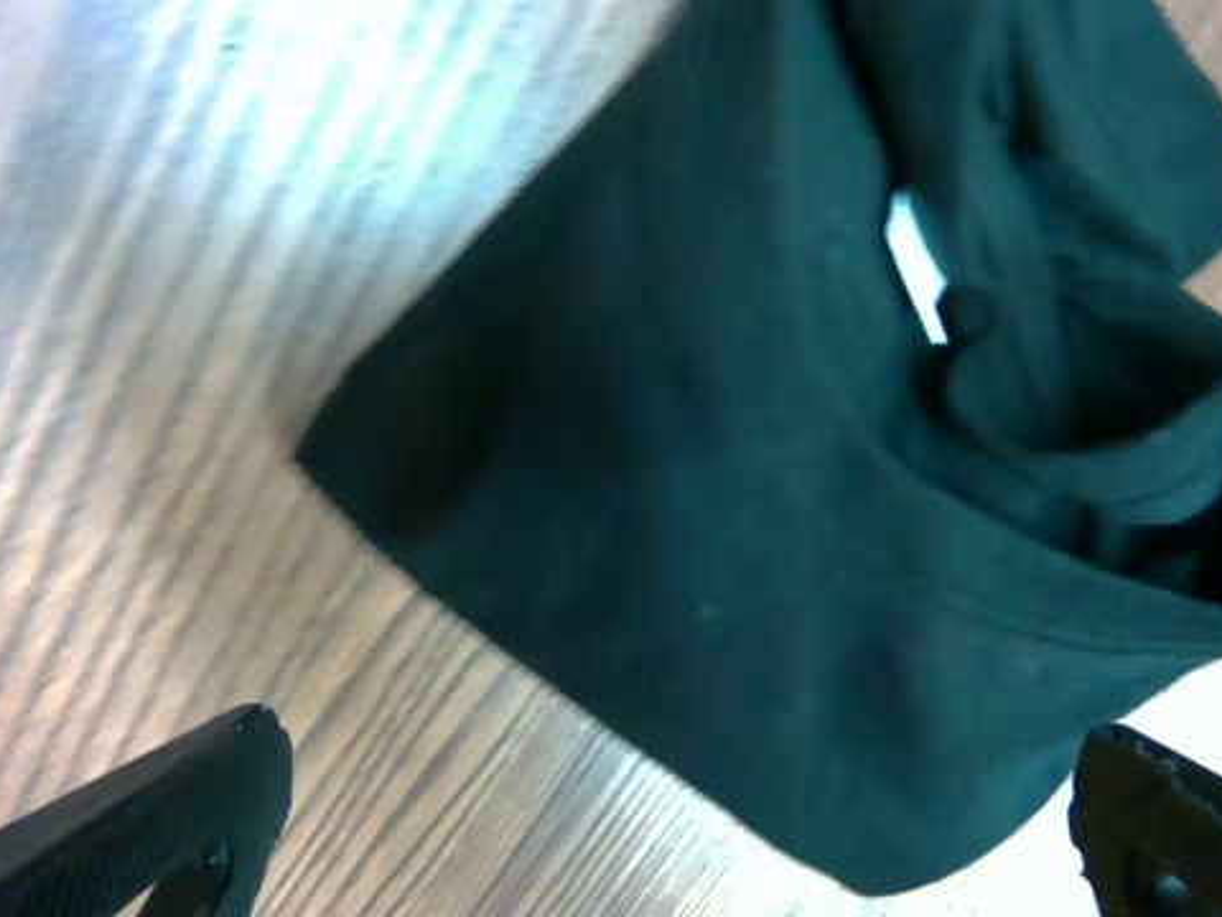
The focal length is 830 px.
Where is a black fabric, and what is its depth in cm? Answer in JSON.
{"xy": [854, 548], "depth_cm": 14.9}
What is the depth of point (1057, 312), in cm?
16.4
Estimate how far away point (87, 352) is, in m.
0.174
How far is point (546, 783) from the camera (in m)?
0.227
